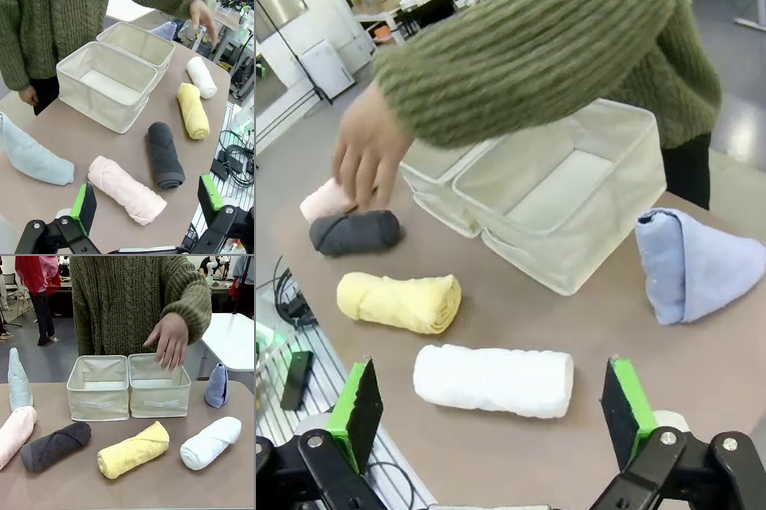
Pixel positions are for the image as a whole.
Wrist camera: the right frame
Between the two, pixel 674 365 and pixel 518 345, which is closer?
pixel 674 365

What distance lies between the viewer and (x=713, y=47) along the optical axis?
2.42 meters

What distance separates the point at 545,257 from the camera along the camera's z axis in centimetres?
56.0

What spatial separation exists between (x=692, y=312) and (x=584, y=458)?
231 mm

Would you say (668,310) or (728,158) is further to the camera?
(728,158)

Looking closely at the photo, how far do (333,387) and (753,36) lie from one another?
3288 mm

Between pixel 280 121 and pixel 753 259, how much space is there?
450.7cm

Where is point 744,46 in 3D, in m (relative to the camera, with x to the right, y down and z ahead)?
(1.664, -1.450, 2.334)

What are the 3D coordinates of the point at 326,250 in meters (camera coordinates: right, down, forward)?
(-0.391, -0.010, 0.823)

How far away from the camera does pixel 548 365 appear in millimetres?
481

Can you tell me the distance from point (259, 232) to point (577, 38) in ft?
10.05

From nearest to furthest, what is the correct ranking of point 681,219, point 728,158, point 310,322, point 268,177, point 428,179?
point 681,219 < point 428,179 < point 310,322 < point 728,158 < point 268,177

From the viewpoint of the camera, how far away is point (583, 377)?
1.768 feet

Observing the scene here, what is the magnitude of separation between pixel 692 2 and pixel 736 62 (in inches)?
45.94

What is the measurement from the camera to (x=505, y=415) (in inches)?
21.26

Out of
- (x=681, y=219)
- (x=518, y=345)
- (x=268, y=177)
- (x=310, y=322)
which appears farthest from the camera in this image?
(x=268, y=177)

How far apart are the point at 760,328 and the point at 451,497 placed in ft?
1.56

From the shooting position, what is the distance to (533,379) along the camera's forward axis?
474mm

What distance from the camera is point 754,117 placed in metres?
1.91

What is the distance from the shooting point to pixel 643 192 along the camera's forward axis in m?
0.63

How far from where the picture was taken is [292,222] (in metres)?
1.00

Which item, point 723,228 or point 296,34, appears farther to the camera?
point 296,34

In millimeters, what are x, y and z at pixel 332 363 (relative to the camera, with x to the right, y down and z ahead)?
(-404, 249, 863)
